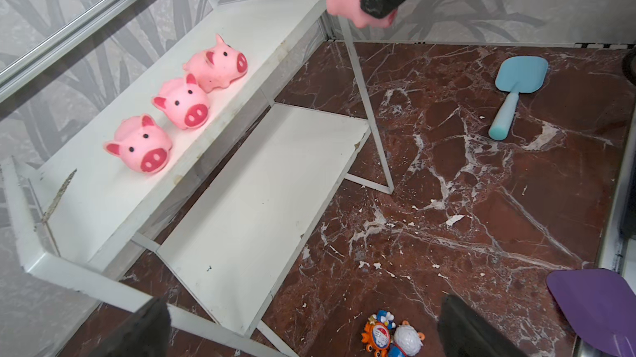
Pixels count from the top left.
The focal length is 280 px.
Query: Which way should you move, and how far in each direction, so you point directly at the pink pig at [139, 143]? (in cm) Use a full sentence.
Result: The lateral and vertical move bringing the gripper in line with the pink pig at [139, 143] is 10.2cm left and 1.5cm up.
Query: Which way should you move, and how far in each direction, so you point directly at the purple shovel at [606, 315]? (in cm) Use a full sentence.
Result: The lateral and vertical move bringing the gripper in line with the purple shovel at [606, 315] is 31.2cm right and 17.8cm down.
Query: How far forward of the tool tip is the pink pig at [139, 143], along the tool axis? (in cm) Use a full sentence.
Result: The pink pig at [139, 143] lies ahead of the gripper tips, along the gripper axis, by 9.8cm.
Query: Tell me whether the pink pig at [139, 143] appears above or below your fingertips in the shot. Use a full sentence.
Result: In the shot, the pink pig at [139, 143] is above the fingertips.
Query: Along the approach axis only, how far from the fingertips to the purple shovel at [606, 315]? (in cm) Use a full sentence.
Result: Measured along the approach axis, the fingertips are short of the purple shovel at [606, 315] by 11.9cm.
